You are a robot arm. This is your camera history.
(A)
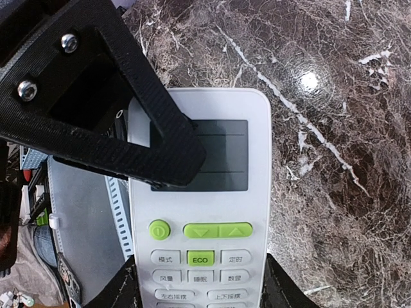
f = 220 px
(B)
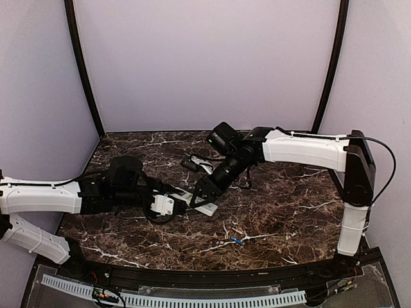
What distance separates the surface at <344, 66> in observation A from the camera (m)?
0.178m
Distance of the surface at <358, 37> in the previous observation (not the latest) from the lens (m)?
0.167m
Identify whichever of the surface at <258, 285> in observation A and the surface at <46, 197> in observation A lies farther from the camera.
the surface at <46, 197> in observation A
